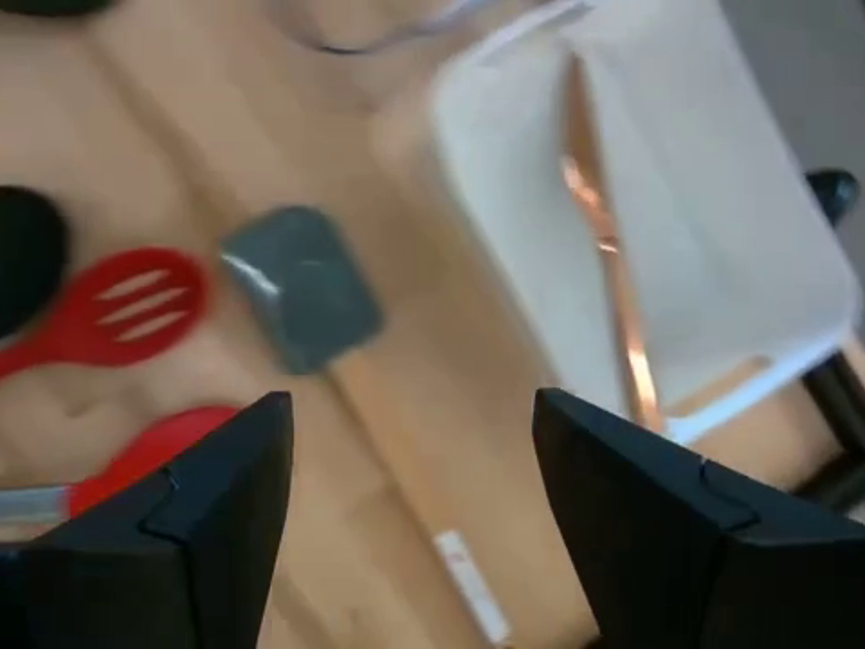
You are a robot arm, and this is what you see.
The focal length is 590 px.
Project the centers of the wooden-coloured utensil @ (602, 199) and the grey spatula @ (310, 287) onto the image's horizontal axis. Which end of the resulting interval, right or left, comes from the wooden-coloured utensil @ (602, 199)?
right
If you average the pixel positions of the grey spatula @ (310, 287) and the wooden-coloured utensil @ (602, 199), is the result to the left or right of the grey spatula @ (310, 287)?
right
